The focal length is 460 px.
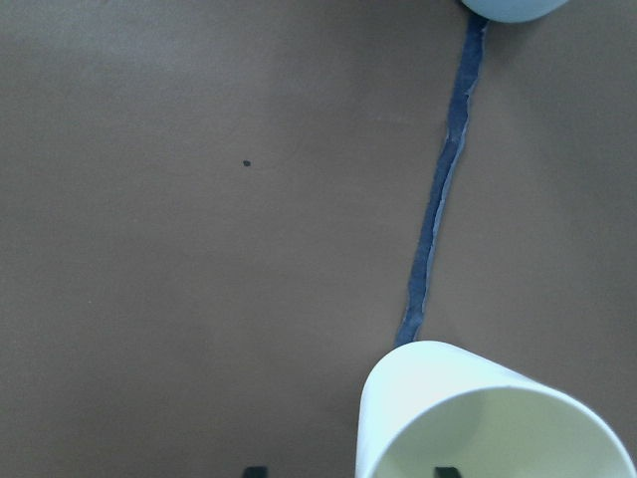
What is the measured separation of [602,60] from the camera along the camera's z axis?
0.197 m

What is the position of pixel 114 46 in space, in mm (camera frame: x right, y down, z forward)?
(-88, -85, 200)

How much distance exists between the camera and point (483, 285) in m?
0.202

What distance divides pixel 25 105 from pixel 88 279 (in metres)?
0.081

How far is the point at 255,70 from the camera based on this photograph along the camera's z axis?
200 millimetres

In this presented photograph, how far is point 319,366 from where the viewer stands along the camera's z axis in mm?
204

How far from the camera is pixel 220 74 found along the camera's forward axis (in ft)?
0.656

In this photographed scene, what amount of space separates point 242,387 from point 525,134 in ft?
0.542

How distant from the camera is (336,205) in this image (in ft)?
0.660

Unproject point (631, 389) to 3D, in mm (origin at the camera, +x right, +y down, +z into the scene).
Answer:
(137, 65, 202)

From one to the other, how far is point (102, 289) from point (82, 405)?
0.053 meters

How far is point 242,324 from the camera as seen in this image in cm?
20.4

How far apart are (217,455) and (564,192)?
0.191 metres

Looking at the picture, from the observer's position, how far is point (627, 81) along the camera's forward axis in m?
0.198

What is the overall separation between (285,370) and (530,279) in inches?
4.49

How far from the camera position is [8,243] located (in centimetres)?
20.3

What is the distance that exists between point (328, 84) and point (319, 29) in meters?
0.024

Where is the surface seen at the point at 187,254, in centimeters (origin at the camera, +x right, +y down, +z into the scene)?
(-5.8, 0.6, 20.3)
